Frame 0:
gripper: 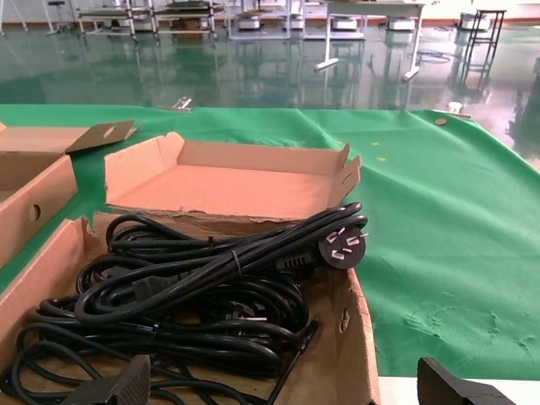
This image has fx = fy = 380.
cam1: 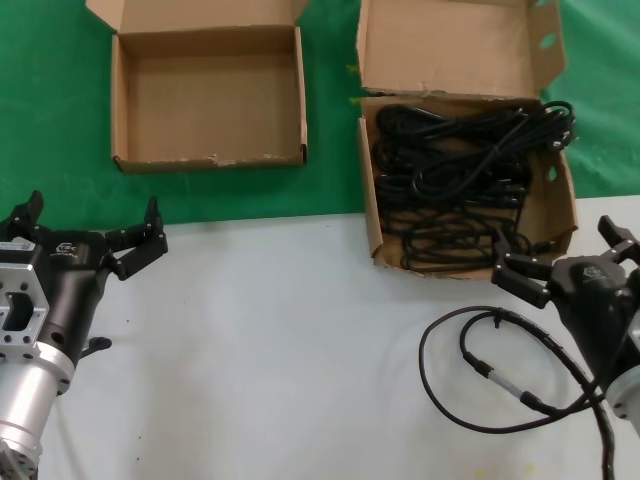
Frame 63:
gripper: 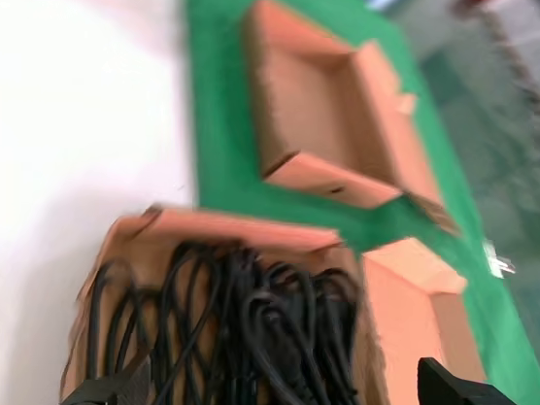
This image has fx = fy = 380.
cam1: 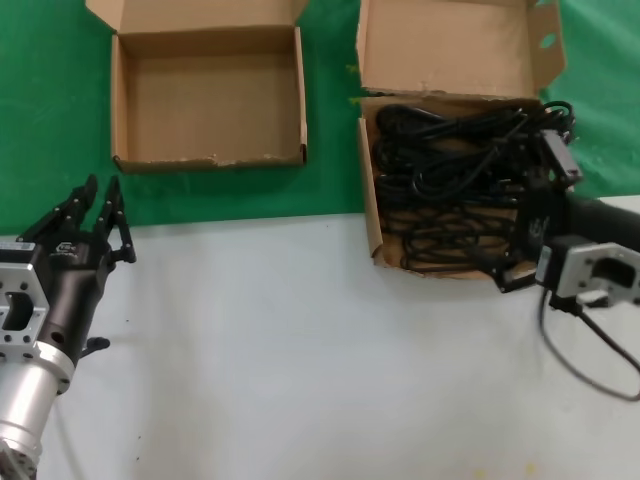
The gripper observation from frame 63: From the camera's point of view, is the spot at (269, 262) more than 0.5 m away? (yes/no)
no
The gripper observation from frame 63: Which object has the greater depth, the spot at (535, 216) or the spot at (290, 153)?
the spot at (535, 216)
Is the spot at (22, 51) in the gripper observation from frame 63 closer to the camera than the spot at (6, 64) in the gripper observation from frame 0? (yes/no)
yes
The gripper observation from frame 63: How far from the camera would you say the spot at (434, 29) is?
4.45 m
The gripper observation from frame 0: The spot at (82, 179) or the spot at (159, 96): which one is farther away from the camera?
the spot at (159, 96)
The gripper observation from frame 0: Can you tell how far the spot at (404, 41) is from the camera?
4.13 m
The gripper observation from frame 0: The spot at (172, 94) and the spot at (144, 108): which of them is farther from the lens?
the spot at (172, 94)
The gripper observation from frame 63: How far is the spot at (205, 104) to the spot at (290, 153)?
0.11 m
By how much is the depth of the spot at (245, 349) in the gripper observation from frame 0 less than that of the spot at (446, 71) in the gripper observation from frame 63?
3.74 m
